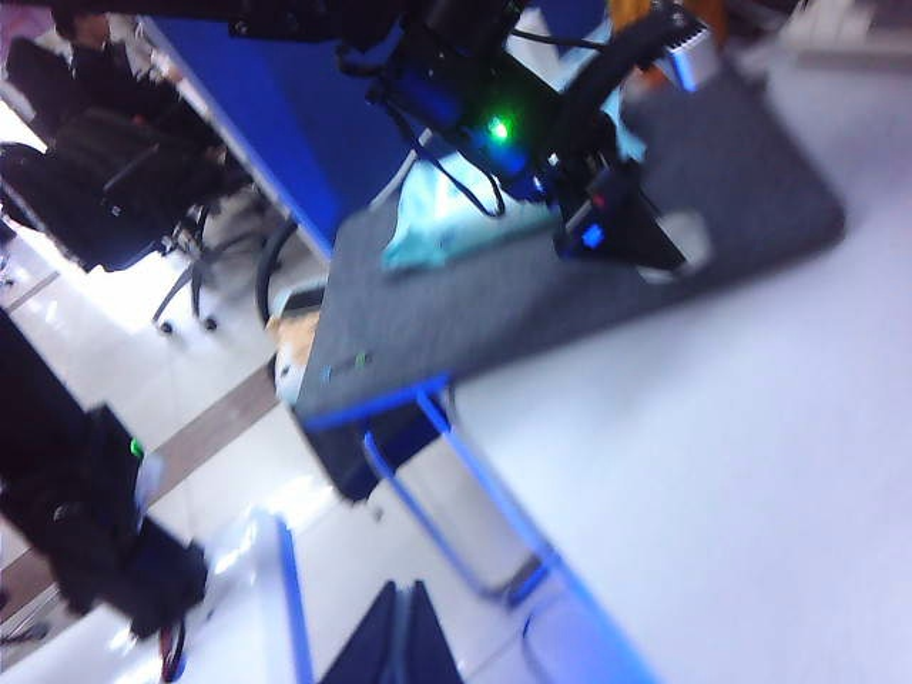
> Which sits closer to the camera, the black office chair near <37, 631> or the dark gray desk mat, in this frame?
That's the dark gray desk mat.
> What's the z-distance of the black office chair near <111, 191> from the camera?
About 2449 millimeters.
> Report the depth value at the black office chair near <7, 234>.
About 4178 millimeters.
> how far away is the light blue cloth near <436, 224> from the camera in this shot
Its depth is about 547 millimeters.
